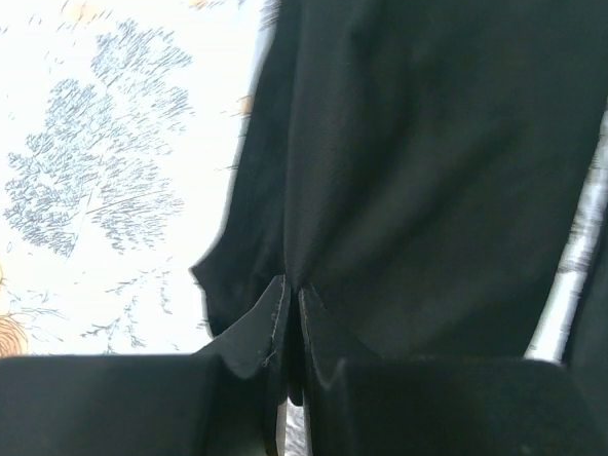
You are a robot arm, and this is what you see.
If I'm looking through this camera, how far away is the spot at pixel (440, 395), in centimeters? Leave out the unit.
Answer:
3.1
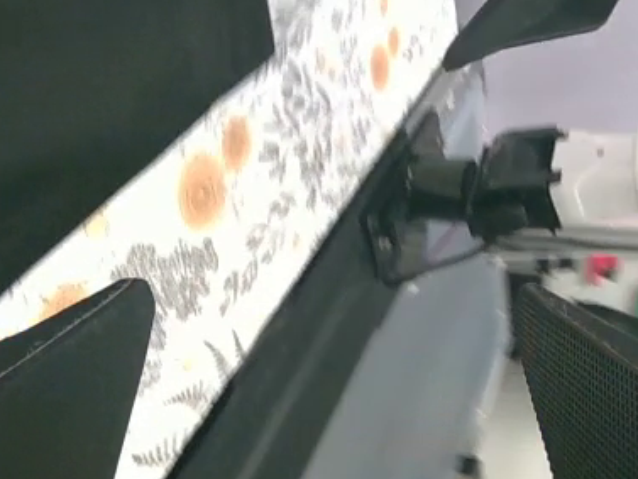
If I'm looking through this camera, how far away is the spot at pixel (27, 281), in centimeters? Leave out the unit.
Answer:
26.8
